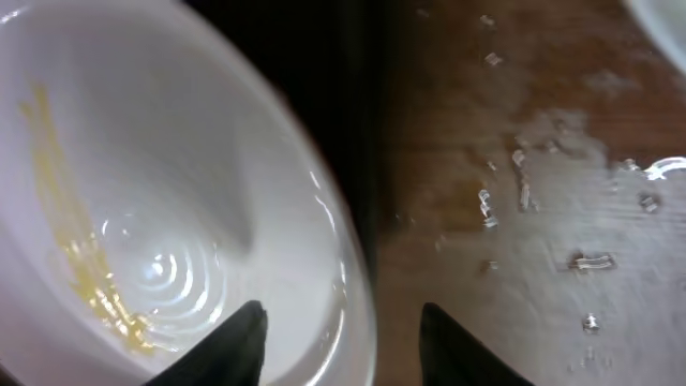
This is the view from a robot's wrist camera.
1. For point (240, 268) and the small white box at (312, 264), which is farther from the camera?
not in frame
2. Find the distance between point (653, 253) and point (528, 229). Use centimeters. Leave out the unit.
3.1
3. camera to point (197, 17) distance pls
Use centimeters. Leave out the unit.
8.9
4. Where in the image can you see the wet table?
(557, 214)
